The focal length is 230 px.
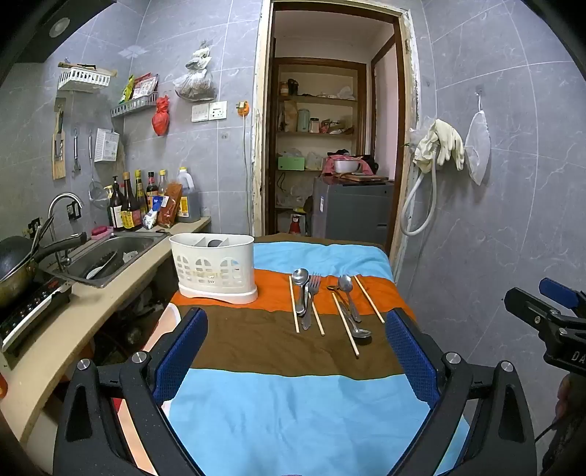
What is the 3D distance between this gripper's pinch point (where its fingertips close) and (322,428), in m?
0.199

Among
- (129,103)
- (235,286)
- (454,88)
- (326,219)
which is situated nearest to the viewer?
(235,286)

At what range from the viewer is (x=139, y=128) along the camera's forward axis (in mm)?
837

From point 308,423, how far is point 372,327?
224 mm

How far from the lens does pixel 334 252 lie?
2.137 ft

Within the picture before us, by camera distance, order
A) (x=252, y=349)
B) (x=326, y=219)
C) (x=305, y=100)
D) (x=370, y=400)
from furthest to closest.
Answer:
1. (x=305, y=100)
2. (x=326, y=219)
3. (x=252, y=349)
4. (x=370, y=400)

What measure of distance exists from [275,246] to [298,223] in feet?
4.420

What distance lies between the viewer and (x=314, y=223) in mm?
1720

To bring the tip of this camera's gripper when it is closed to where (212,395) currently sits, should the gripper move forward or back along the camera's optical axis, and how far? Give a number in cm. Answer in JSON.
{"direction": "forward", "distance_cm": 10.9}

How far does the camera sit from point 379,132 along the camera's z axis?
5.557 ft

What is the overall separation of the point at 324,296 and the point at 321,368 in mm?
209

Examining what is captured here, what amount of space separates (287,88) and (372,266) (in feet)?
6.767

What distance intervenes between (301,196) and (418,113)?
4.810 ft

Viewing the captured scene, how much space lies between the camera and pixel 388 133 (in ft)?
4.860

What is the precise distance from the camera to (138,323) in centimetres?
78.0

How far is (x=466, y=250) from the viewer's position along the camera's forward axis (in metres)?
0.675

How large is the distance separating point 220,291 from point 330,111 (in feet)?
7.247

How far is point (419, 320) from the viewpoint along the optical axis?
0.997 metres

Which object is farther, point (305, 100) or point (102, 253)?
point (305, 100)

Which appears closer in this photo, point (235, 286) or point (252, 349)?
point (252, 349)

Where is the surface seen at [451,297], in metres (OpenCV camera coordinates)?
(0.653, 0.207, 0.753)

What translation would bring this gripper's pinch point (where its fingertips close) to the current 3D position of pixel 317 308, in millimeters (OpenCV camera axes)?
(46, 88, 312)

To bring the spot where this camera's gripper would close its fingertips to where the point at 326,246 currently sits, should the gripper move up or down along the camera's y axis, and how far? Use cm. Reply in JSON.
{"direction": "up", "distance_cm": 3.8}

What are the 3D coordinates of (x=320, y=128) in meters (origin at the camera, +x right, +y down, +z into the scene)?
(0.261, -1.188, 2.018)

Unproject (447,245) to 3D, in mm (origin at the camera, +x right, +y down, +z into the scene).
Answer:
(660, -9, 809)

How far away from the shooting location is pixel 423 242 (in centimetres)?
102.1

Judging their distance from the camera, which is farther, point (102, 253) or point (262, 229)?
point (262, 229)
